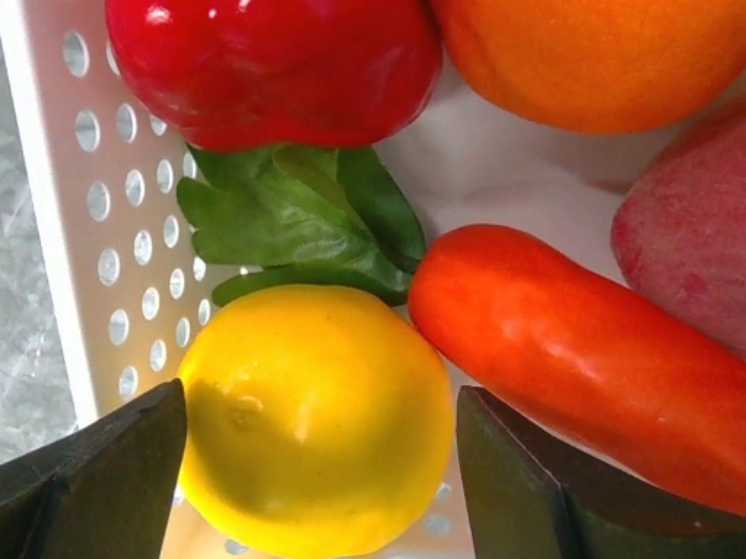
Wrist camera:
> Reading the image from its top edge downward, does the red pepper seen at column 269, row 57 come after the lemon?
no
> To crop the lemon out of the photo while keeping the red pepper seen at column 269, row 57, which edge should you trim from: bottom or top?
bottom
